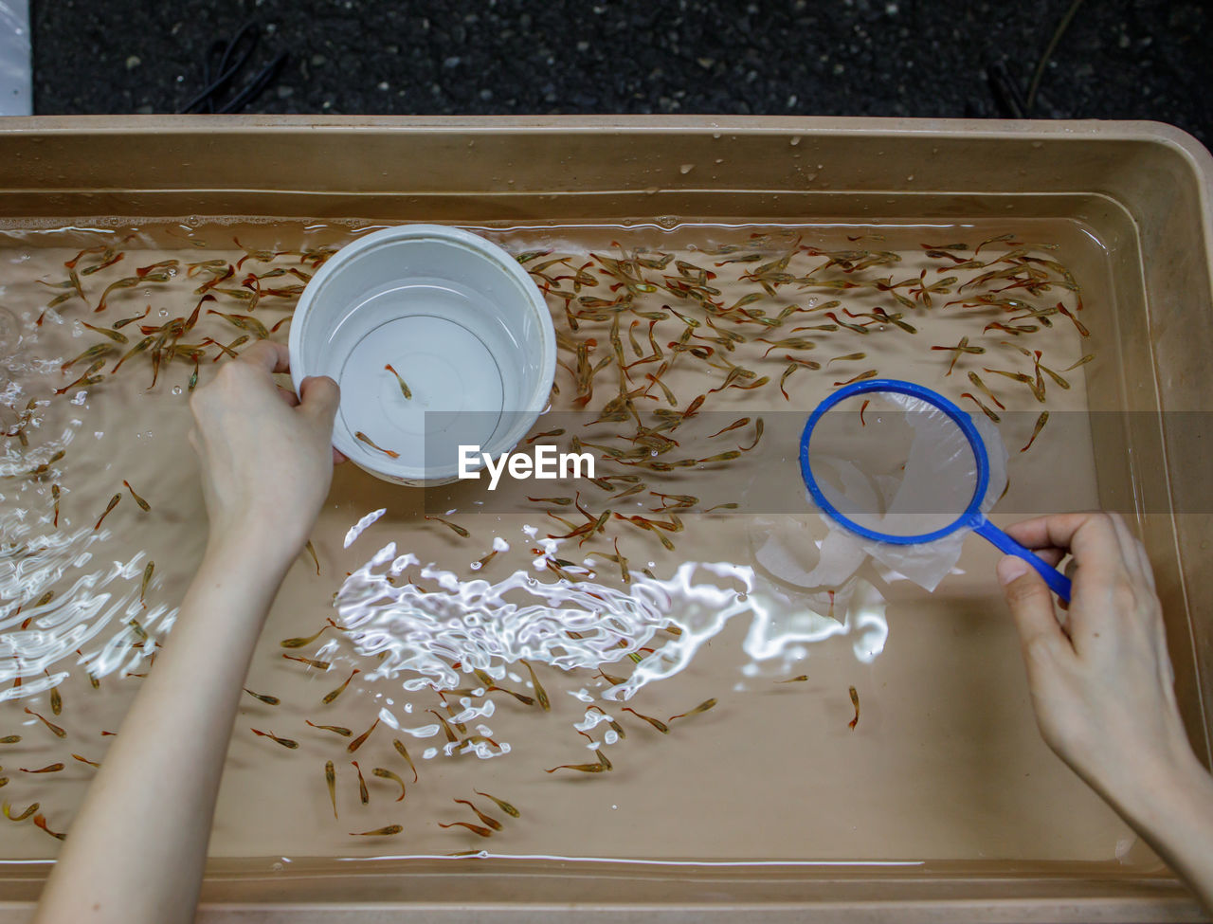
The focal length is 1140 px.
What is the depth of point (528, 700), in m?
0.581
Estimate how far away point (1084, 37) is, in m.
0.787
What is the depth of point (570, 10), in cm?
77.5
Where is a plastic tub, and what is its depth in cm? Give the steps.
Position in the image: (428, 343)
Opposite edges: (324, 265), (525, 430)
Apparent size = √((525 - 324)² + (430 - 265)²) = 260 px
Real size ≈ 13.7 cm
Distance = focal length · real size / apparent size = 1140 · 13.7 / 260 = 60.1 cm
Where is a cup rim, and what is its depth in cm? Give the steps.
Position in the image: (441, 238)
Opposite edges: (371, 233), (486, 449)
Apparent size = √((486 - 371)² + (449 - 233)²) = 245 px
Real size ≈ 11.7 cm
Distance = focal length · real size / apparent size = 1140 · 11.7 / 245 = 54.4 cm
